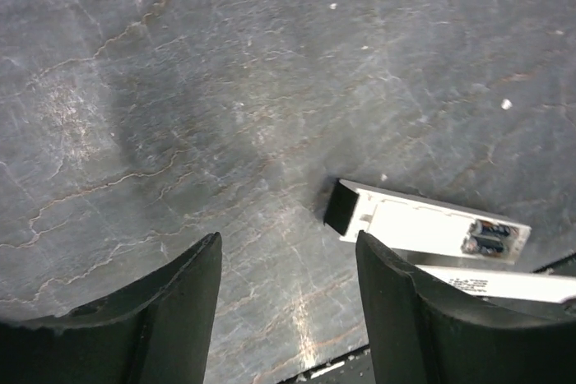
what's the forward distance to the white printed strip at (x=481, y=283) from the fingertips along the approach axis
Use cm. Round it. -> Around 2 cm
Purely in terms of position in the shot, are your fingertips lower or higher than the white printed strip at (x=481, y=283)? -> Higher
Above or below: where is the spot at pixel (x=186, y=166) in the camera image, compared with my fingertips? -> Above
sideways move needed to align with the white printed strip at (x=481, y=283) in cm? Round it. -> Right by 12 cm
